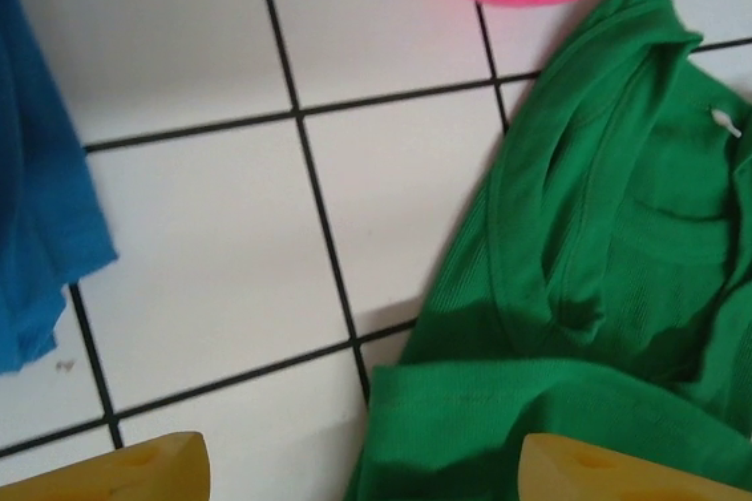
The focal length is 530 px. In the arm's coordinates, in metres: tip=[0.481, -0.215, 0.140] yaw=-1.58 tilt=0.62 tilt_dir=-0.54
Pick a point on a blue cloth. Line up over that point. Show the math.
Blue cloth: at (20, 230)
Where the gripper would land: (254, 370)
Offset right in the image ~ -0.074 m
Offset up in the image ~ 0.048 m
Image right, in the arm's axes = (cos(yaw), sin(yaw)) = (cos(-1.58), sin(-1.58)) = (-0.009, -1.000)
Image up, in the arm's axes = (-sin(yaw), cos(yaw)) = (1.000, -0.009)
Move = offset right * image right + offset up * image up = -0.074 * (-0.009, -1.000) + 0.048 * (1.000, -0.009) = (0.049, 0.074) m
Goal = tip + move = (0.481, -0.215) + (0.049, 0.074) = (0.530, -0.141) m
Distance to move = sqrt(0.049**2 + 0.074**2) = 0.089 m
Lined up to begin with (within 0.02 m)? 0.089 >= 0.02, so no
